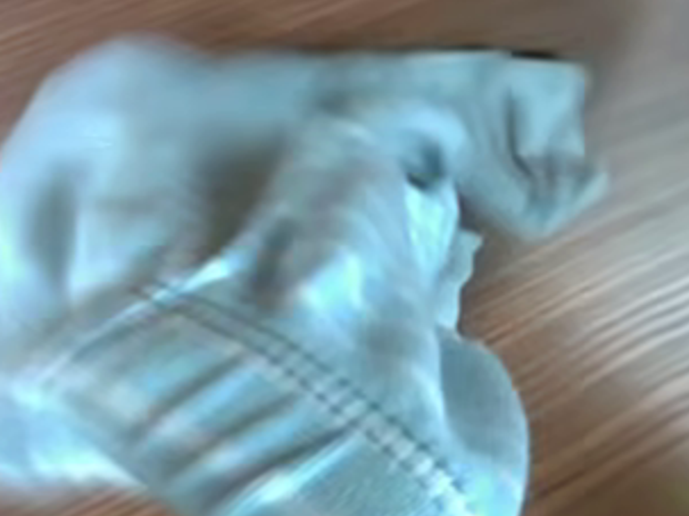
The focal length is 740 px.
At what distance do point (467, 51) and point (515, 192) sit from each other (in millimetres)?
61

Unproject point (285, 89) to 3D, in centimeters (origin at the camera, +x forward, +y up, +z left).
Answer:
(27.5, 6.1, 2.0)

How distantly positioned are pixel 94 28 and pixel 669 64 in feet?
0.759

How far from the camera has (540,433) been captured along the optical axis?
34.9 centimetres

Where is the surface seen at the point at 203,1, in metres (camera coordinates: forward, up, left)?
(0.265, 0.088, 0.047)

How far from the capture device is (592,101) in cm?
30.9

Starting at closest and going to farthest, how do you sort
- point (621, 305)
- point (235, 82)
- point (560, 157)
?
point (235, 82) → point (560, 157) → point (621, 305)

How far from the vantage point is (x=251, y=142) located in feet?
0.862

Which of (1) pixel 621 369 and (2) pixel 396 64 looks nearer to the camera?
(2) pixel 396 64

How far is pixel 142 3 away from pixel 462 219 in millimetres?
143

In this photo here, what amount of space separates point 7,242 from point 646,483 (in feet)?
1.059

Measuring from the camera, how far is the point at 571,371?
0.344 meters

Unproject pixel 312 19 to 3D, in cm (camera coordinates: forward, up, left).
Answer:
(27.5, 8.6, 1.0)

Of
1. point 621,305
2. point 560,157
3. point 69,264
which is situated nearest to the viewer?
point 69,264

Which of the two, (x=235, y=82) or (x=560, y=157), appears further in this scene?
(x=560, y=157)

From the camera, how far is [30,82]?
0.854ft

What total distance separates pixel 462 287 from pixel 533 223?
42 mm

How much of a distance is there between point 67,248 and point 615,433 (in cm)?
26.9

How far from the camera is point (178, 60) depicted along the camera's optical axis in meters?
0.268

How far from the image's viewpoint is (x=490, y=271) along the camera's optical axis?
1.047 feet

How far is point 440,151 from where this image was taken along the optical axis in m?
0.293

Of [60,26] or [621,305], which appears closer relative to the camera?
[60,26]

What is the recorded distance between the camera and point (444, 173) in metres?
0.296
